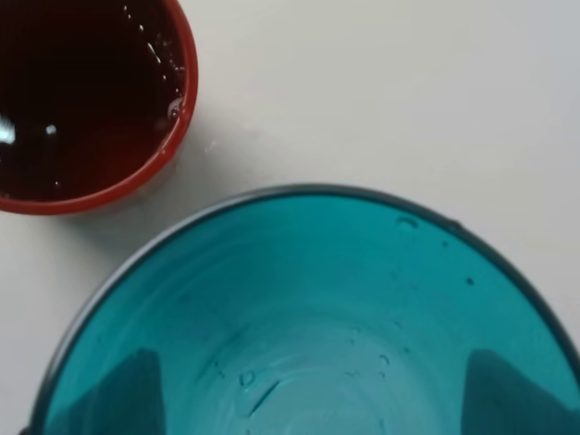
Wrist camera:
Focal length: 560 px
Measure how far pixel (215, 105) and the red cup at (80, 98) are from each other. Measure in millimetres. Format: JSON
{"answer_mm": 58}
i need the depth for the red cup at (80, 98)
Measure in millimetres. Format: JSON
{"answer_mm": 225}
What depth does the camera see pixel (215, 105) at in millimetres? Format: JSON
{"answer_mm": 255}
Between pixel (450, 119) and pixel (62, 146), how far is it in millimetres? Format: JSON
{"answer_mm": 178}
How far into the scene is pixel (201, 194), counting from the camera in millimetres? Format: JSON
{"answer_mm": 251}
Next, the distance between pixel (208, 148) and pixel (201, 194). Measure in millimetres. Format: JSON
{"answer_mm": 21}
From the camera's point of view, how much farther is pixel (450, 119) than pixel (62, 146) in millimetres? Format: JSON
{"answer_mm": 56}
